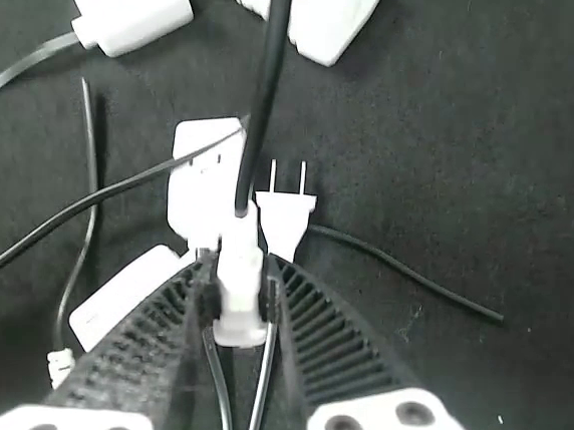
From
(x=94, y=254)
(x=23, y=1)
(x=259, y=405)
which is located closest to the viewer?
(x=259, y=405)

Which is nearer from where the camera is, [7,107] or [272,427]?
[272,427]

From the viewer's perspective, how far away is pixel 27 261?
20.2 cm

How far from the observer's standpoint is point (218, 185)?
18.0cm

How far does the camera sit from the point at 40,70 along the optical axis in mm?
224

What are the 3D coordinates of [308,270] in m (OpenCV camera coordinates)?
(0.009, 0.023, 0.188)

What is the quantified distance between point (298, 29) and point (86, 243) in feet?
0.432

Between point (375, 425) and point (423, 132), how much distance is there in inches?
5.74

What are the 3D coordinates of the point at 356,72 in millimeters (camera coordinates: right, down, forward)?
(32, -64, 205)

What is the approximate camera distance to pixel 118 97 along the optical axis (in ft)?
0.709

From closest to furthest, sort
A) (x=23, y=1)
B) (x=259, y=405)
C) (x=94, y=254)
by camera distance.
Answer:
(x=259, y=405), (x=94, y=254), (x=23, y=1)

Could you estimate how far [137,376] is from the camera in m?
0.086

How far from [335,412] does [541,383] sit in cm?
12.8

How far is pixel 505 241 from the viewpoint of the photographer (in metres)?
0.181

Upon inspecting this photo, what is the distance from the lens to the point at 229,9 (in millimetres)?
221

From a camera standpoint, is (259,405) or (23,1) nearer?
(259,405)

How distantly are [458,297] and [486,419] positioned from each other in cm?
4.5

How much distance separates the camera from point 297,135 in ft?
0.661

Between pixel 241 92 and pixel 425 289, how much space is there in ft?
0.390

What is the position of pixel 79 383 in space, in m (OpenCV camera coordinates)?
(-0.038, 0.031, 0.084)

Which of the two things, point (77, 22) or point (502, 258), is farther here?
point (77, 22)

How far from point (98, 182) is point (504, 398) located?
19.0 cm

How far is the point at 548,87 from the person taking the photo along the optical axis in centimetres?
19.4
